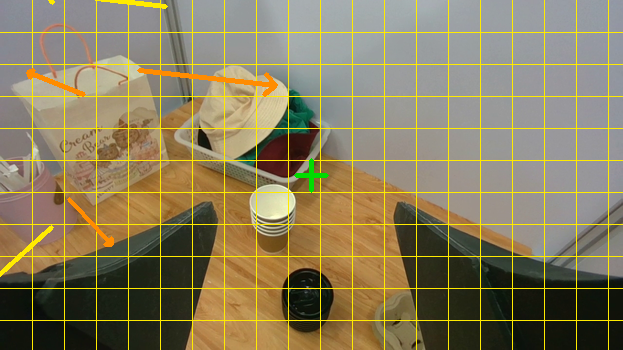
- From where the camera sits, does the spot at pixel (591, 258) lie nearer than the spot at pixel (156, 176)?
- Yes.
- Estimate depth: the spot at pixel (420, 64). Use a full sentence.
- The scene depth at the spot at pixel (420, 64) is 655 millimeters.
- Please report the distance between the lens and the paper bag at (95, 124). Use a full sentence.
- The scene depth at the paper bag at (95, 124) is 637 millimeters.
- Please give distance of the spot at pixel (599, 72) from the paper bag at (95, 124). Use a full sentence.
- The actual distance between the spot at pixel (599, 72) and the paper bag at (95, 124) is close to 927 millimeters.
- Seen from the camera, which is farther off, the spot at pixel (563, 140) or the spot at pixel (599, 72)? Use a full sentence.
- Of the spot at pixel (563, 140) and the spot at pixel (599, 72), the more distant from the viewpoint is the spot at pixel (563, 140).
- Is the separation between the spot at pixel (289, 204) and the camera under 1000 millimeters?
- Yes.
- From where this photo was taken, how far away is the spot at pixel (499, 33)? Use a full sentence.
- Seen from the camera, the spot at pixel (499, 33) lies at a depth of 554 millimeters.
